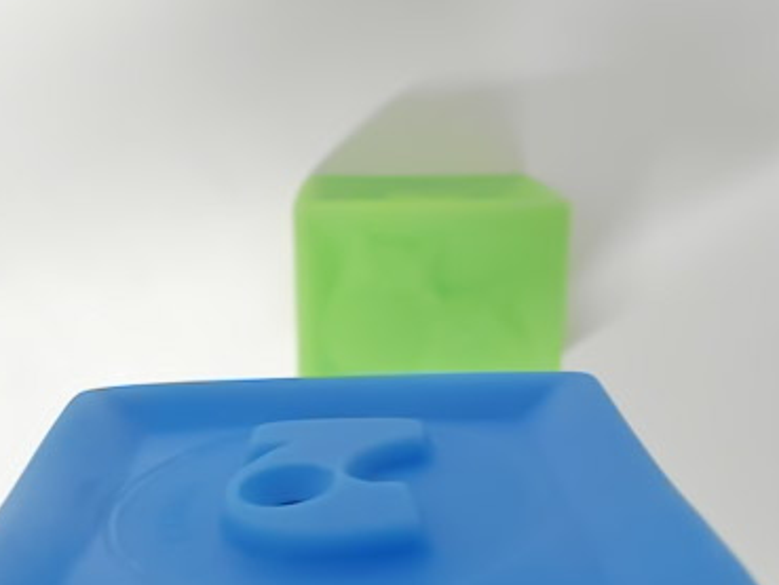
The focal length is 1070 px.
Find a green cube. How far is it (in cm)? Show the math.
Pixel: (425, 273)
Edge pixels: (296, 275), (566, 275)
Size in pixels = 566 − 296 = 270 px
Real size ≈ 5.4 cm
Depth = focal length × real size ÷ size in pixels = 1070 × 5.4 ÷ 270 = 21.4 cm
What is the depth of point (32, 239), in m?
0.264
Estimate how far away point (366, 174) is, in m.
0.259
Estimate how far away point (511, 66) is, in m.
0.251
